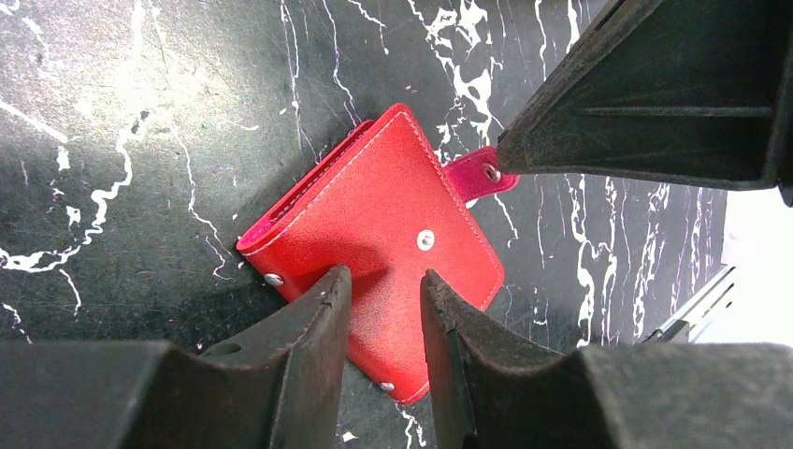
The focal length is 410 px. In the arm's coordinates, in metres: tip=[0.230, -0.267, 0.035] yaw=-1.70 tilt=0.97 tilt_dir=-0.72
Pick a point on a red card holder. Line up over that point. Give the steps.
Red card holder: pixel (372, 215)
Where the gripper would land: (371, 273)
Error right in the image ≈ -0.001 m
Error up in the image ≈ 0.022 m
Image right, in the arm's axes = (cos(yaw), sin(yaw)) = (cos(-1.70), sin(-1.70)) = (-0.129, -0.992)
Image up, in the arm's axes = (-sin(yaw), cos(yaw)) = (0.992, -0.129)
Move = error right × image right + error up × image up = -0.001 × (-0.129, -0.992) + 0.022 × (0.992, -0.129) = (0.022, -0.002) m
Target = tip + move = (0.230, -0.267) + (0.022, -0.002) = (0.252, -0.269) m
Distance to move = √(0.022² + (-0.002)²) = 0.022 m
Lined up to begin with (within 0.02 m)? 0.022 ≥ 0.02, so no
